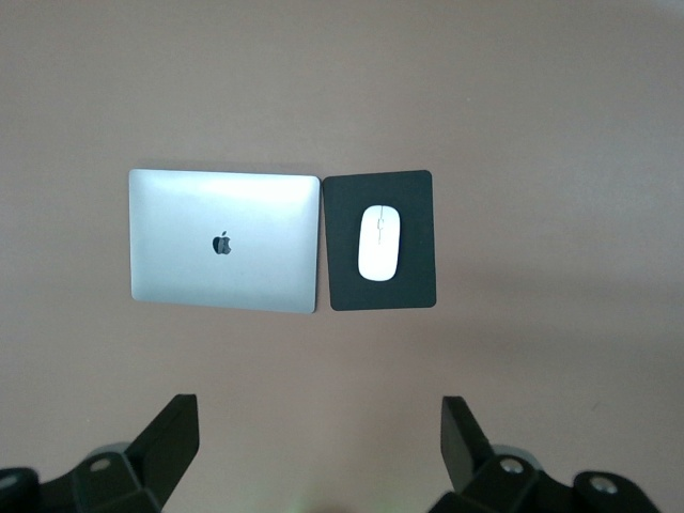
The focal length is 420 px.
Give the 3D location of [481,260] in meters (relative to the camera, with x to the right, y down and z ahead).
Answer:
(0.206, -0.001, 0.626)

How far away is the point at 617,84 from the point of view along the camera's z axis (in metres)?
0.579

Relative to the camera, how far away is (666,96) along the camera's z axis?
576mm

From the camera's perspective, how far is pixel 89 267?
68.3 cm

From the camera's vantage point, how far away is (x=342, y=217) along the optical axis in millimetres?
636

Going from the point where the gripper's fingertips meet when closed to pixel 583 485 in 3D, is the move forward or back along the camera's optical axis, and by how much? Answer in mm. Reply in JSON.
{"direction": "back", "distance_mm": 68}

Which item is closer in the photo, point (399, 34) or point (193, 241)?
point (399, 34)

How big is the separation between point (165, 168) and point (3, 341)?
42.6 cm

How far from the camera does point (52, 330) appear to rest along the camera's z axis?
2.308 feet

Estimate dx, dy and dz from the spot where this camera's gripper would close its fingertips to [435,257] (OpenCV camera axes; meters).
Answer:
(0.148, -0.068, 0.467)

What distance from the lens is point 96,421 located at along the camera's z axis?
0.718 metres

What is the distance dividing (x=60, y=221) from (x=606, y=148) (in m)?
0.856

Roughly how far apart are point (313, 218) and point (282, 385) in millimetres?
278

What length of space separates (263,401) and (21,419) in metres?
0.443

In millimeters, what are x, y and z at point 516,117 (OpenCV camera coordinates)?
(248, -209, 596)

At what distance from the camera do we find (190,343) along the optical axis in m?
0.684

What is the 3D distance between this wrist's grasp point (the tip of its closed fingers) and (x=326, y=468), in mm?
599

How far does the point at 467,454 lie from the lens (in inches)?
4.61

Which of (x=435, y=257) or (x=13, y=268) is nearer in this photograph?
(x=435, y=257)

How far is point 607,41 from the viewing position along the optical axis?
1.883 feet

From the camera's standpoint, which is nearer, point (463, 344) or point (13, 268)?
point (463, 344)

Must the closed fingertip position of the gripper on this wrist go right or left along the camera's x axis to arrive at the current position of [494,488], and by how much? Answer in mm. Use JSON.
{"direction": "right", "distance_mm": 45}

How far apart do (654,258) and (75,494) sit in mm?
727

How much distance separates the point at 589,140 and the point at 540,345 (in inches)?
12.25

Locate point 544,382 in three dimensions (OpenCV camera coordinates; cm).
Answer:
(31.0, 18.8, 64.0)
